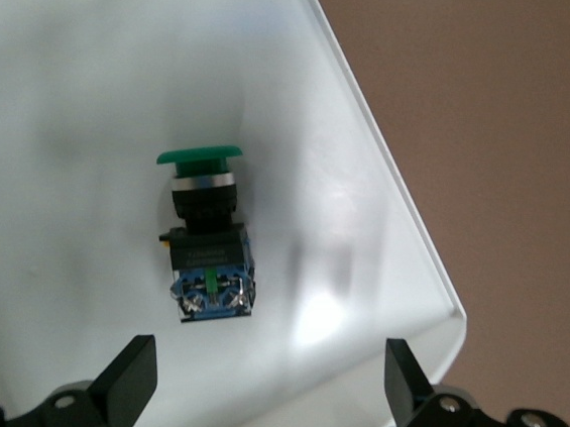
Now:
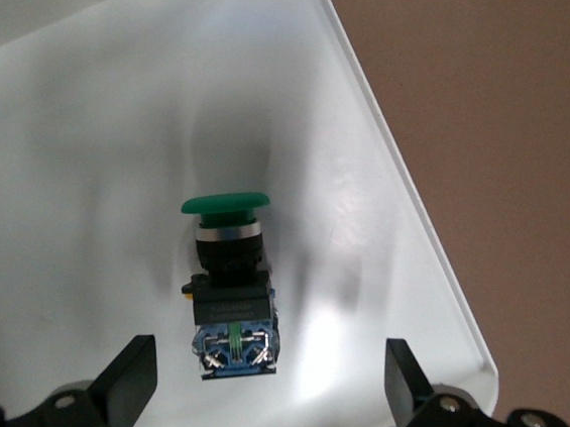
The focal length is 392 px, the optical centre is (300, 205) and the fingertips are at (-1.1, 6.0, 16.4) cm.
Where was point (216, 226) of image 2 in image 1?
[190, 175]
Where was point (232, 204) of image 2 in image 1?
[205, 153]
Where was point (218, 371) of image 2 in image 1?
[196, 315]
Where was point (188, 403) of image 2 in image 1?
[169, 346]
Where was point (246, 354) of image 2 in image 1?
[222, 298]
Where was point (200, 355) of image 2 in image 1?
[178, 300]
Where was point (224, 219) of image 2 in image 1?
[197, 168]
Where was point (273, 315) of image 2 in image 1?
[250, 264]
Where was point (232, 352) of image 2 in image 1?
[209, 296]
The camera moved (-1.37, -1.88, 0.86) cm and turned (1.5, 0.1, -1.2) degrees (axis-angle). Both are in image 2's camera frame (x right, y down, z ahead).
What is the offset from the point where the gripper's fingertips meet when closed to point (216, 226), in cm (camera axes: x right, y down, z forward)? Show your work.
Same point in image 1: (190, 175)
Lens distortion: small
Without the rotation = (190, 175) rotated by (-1.5, -0.1, 1.2) degrees = (190, 183)
Parallax in y = 183 - 226 = -43 px
Pixels from centre = 183 - 205 = -22 px
Depth = (focal length * move down - pixels from centre * move ahead) / parallax = (392 * (-1.88) - (-22) * 0.86) / (-43) = (-736.96 - (-18.92)) / (-43) = -718.04 / (-43) = 16.7 cm
Right of the camera = (x - centre x) * depth / focal length = (216 - 300) * 16.7 / 392 = -3.6 cm
Down from the camera = (y - centre y) * depth / focal length = (226 - 205) * 16.7 / 392 = 0.9 cm
Offset = (right, down, depth) - fingertips = (-3.6, 0.9, 16.7) - (-1.1, 6.0, 16.4) = (-2.5, -5.1, 0.3) cm
Would the fingertips close on that exact spot? no
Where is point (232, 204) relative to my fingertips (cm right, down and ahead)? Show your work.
Same point in image 1: (205, 153)
Lens distortion: small
Without the rotation = (205, 153) rotated by (-1.5, -0.1, 1.2) degrees = (206, 161)
Parallax in y = 161 - 204 = -43 px
Pixels from centre = 161 - 205 = -44 px
Depth = (focal length * move down - pixels from centre * move ahead) / parallax = (392 * (-1.88) - (-44) * 0.86) / (-43) = (-736.96 - (-37.84)) / (-43) = -699.12 / (-43) = 16.3 cm
Right of the camera = (x - centre x) * depth / focal length = (232 - 300) * 16.3 / 392 = -2.8 cm
Down from the camera = (y - centre y) * depth / focal length = (204 - 205) * 16.3 / 392 = 0.0 cm
Offset = (right, down, depth) - fingertips = (-2.8, 0.0, 16.3) - (-1.1, 6.0, 16.4) = (-1.7, -6.0, -0.1) cm
Would the fingertips close on that exact spot? no
